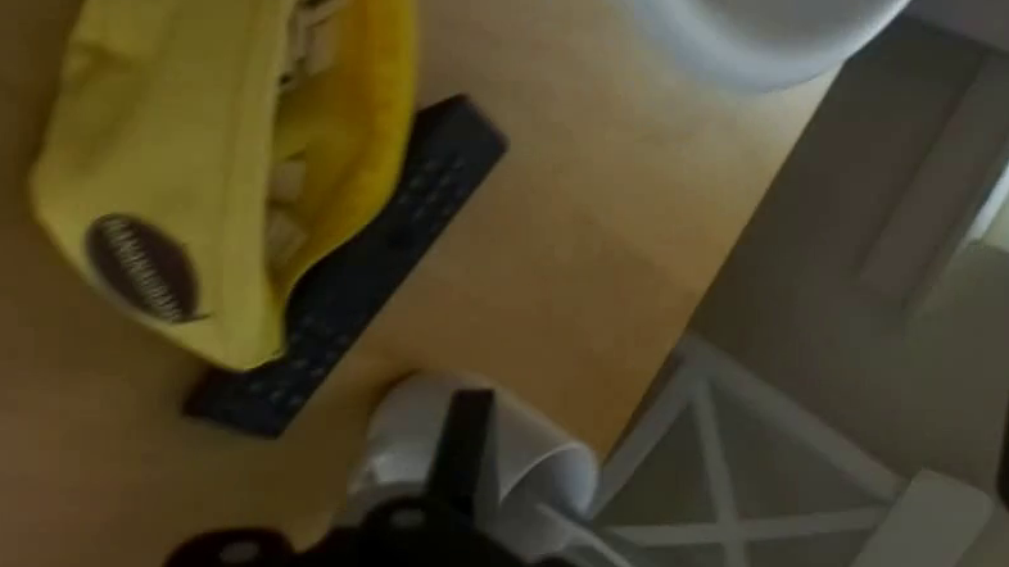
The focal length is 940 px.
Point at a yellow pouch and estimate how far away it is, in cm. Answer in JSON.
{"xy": [173, 130], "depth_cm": 29.2}
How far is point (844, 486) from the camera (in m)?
1.35
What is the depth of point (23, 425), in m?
0.34
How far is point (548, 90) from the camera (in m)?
0.46
